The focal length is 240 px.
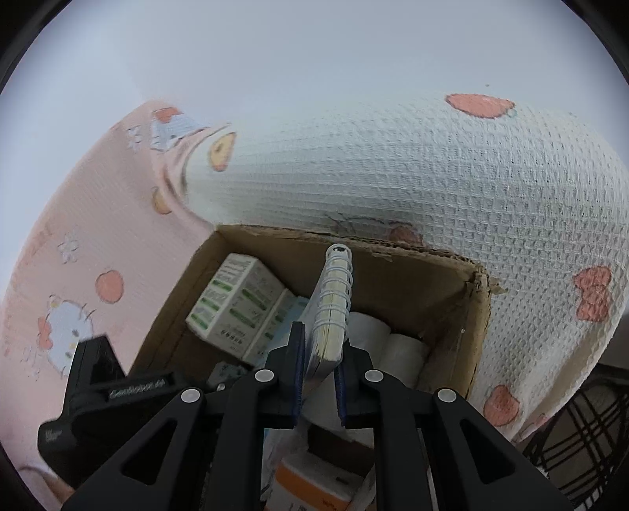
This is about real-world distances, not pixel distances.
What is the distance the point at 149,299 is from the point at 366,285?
42.8cm

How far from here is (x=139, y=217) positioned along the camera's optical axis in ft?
1.189

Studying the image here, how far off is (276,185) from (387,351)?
0.179 m

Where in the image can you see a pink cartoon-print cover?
[79,236]

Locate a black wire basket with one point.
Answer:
(590,432)

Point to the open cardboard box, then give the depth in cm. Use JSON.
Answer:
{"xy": [393, 271], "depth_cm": 14.5}

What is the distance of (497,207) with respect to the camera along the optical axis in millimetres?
120

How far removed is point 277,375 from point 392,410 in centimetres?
4.2

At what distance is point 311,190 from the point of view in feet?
0.654

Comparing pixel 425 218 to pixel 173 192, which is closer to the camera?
pixel 425 218

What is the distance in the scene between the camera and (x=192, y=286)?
0.715 feet

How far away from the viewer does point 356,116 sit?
152 millimetres

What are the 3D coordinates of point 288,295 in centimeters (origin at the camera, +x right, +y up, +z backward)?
(-2.5, -3.2, -24.2)

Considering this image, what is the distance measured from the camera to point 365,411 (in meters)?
0.066

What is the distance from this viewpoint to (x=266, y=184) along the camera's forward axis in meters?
0.226

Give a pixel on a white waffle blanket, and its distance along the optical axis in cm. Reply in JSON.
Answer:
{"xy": [433, 177], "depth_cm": 13.6}

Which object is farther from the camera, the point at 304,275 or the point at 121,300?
the point at 121,300

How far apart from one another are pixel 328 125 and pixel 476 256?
152mm

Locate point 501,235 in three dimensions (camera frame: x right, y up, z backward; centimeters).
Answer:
(13.1, 2.0, -13.0)

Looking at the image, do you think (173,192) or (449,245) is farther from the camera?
(173,192)

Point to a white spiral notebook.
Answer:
(332, 307)

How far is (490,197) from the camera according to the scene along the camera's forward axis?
0.118 metres
